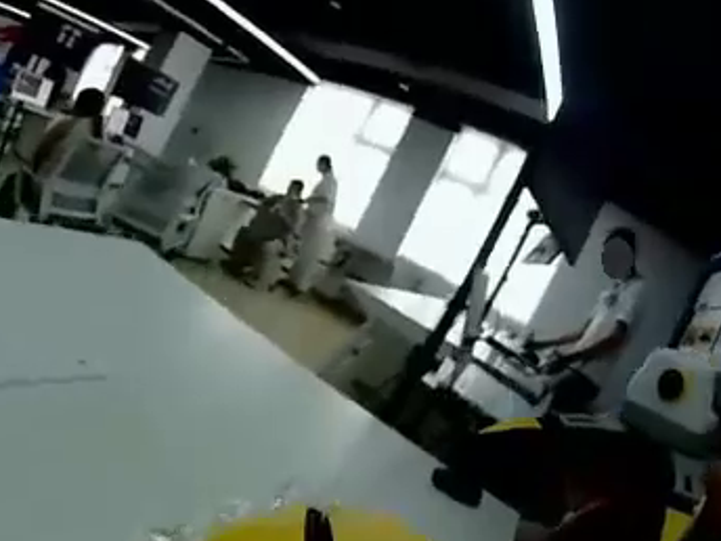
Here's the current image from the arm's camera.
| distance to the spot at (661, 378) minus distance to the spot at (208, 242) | -4.11m |
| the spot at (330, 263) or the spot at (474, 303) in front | the spot at (474, 303) |
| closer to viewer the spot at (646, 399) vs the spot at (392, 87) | the spot at (646, 399) |
